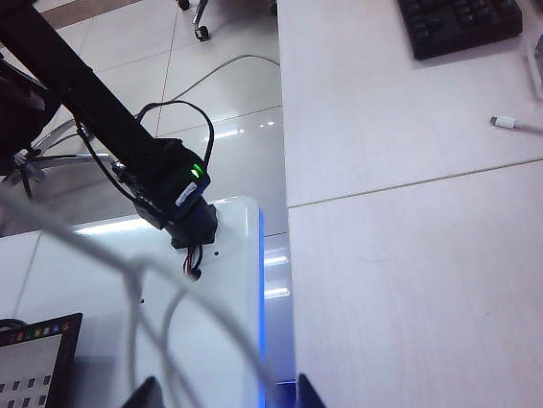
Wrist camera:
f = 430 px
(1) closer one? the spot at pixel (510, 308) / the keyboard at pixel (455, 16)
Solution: spot at pixel (510, 308)
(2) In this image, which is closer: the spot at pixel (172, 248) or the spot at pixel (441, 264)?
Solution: spot at pixel (441, 264)
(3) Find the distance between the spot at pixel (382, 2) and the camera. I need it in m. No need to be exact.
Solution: 0.72
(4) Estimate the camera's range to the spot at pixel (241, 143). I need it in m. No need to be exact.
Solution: 1.75
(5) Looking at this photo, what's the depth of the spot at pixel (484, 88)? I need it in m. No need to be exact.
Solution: 0.55
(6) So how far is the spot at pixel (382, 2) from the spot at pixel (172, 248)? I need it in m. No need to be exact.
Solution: 0.51
